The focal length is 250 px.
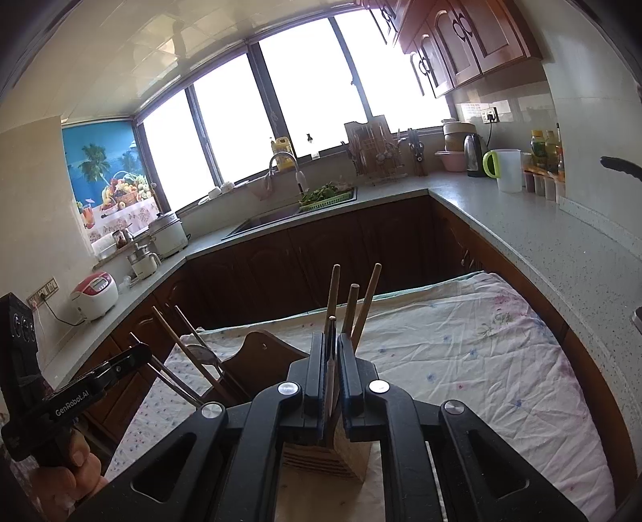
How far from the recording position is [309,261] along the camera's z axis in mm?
1291

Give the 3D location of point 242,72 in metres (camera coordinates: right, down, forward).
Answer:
(-0.671, -1.635, 1.410)

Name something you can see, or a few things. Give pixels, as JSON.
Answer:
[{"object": "slim utensil", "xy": [330, 349]}]

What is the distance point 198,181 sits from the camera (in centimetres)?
188.5

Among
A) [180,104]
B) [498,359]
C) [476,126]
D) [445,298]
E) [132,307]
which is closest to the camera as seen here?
[498,359]

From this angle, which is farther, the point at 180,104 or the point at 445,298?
the point at 180,104

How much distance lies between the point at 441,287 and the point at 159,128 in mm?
2583

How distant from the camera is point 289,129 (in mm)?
1620

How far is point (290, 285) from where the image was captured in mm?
1377

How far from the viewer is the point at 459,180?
3.376ft

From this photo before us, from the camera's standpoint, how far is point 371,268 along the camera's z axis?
1265 millimetres

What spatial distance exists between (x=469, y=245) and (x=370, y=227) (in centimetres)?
55.3

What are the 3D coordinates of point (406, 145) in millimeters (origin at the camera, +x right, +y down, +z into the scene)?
(485, -781, 1286)

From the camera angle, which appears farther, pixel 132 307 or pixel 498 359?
pixel 132 307

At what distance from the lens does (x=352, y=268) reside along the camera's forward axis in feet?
4.196

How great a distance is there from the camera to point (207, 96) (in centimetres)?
151.6

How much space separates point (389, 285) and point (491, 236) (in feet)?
2.711

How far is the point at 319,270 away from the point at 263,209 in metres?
0.760
